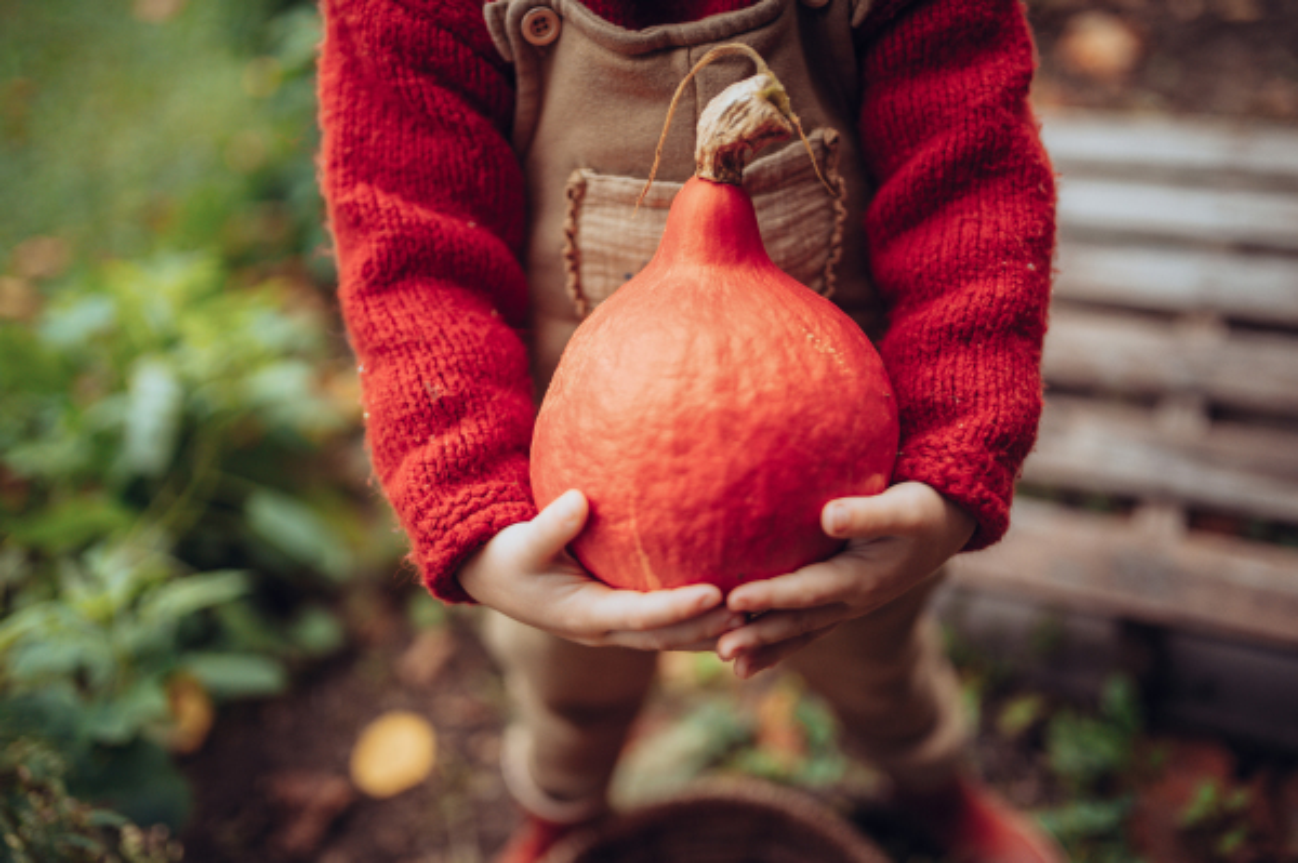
The physical width of the orange pumpkin @ column 710, row 405 comes out to 13.7 cm.
Physically, the overall pocket @ column 639, row 232 is about 14.0 cm in length.
The true length of the orange pumpkin @ column 710, row 405, not its pixel size, is 20.4 cm.
The straight-line distance between the orange pumpkin @ column 710, row 405 and the sweater cuff @ column 963, row 483 is 12.5 cm.
The z-distance from the camera to the overall pocket @ column 639, row 232 is 50.2 cm.
